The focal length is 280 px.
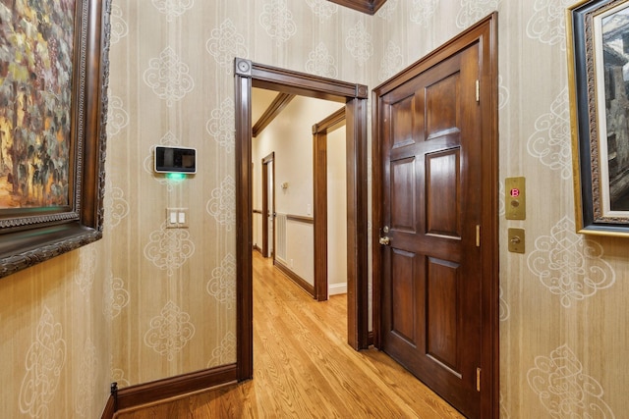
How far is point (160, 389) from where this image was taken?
169 cm

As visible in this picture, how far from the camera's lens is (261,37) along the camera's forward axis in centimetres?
194

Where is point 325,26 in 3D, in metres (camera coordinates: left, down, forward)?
(-0.09, -1.39, 2.14)

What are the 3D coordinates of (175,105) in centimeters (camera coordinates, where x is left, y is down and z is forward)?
(84, -63, 171)

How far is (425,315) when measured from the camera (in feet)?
6.06

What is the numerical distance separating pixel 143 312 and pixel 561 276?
211cm

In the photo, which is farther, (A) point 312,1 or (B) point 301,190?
(B) point 301,190

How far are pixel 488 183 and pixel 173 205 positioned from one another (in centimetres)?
176

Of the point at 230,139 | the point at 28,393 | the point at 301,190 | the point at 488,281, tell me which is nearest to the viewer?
the point at 28,393

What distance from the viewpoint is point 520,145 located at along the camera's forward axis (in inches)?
50.9

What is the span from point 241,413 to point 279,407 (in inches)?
8.4

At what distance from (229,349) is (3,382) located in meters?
1.34

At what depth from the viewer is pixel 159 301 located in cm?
170

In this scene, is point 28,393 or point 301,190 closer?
point 28,393

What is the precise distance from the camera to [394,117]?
6.90 ft

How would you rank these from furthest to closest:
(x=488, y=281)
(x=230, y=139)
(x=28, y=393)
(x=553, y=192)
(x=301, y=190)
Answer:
(x=301, y=190) > (x=230, y=139) > (x=488, y=281) > (x=553, y=192) > (x=28, y=393)

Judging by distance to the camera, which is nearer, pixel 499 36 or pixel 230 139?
pixel 499 36

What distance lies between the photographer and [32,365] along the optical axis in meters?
0.76

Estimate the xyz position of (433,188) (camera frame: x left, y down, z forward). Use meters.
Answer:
(-0.74, -0.13, 1.76)

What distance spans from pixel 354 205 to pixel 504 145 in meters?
1.11

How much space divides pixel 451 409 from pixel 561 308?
2.93ft

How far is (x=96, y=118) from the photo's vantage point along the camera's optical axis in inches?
40.9

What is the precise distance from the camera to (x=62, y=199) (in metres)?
0.87
